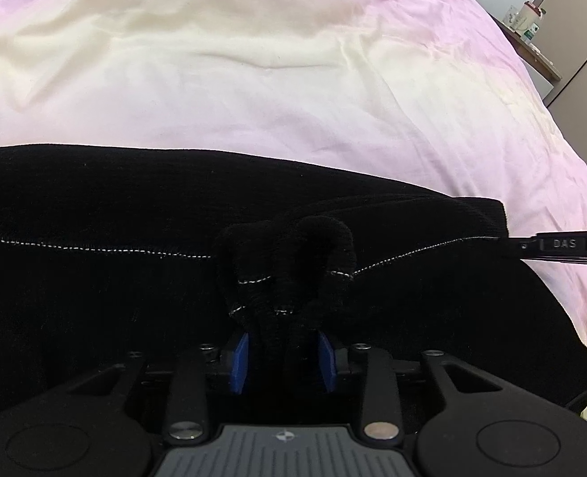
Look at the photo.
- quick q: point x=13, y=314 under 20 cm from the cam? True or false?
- True
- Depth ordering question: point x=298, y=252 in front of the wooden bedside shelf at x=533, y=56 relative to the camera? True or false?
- True
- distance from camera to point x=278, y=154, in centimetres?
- About 20.2 cm from the camera.
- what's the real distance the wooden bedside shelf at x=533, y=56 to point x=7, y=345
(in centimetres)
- The distance is about 156.9 cm.
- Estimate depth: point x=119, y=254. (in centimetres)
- Around 13.1 cm.
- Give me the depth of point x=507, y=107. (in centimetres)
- Approximately 42.6 cm.
